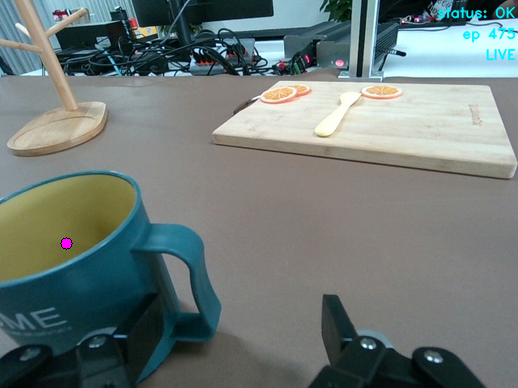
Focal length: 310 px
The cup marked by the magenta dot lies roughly 4.6 in from the fingertips.
